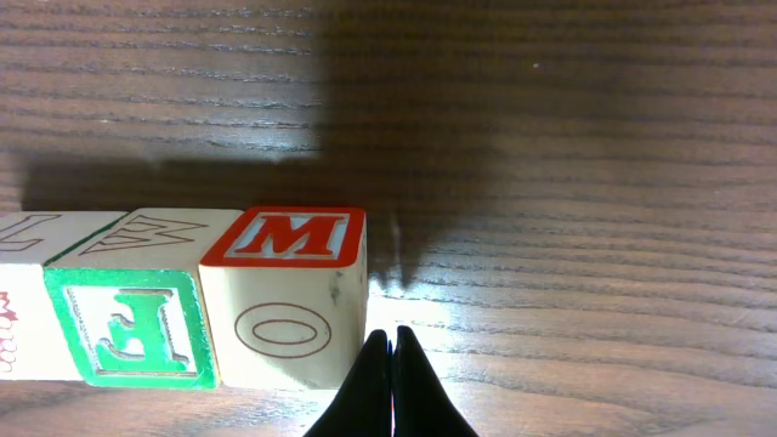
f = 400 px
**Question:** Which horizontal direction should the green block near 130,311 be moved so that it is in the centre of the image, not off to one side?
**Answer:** right

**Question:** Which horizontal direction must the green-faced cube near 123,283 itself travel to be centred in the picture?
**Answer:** right

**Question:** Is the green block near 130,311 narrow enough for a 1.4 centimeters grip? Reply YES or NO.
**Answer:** NO

